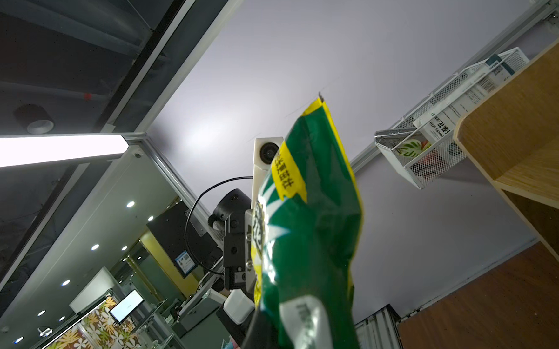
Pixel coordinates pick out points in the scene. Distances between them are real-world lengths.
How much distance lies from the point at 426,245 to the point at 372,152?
0.288 m

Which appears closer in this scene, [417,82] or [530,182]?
[530,182]

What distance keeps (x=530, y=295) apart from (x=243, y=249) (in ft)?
1.930

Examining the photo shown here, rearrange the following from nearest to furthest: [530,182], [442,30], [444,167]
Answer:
[530,182], [444,167], [442,30]

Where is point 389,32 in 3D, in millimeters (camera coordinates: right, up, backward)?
(286, 345, -540)

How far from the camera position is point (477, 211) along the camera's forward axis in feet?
1.800

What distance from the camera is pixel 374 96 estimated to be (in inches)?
22.56

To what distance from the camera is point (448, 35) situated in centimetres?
51.1

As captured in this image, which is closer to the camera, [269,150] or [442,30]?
[269,150]

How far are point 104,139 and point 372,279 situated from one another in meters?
0.883

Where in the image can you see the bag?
(309, 228)

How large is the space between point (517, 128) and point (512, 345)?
1.299ft

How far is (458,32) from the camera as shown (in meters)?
0.505

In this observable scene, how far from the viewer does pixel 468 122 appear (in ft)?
0.815

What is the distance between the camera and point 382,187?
602 mm

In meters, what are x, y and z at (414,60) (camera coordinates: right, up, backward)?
(0.348, 0.275, -0.537)

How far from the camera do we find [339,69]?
58.2cm

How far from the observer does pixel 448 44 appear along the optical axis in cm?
51.4
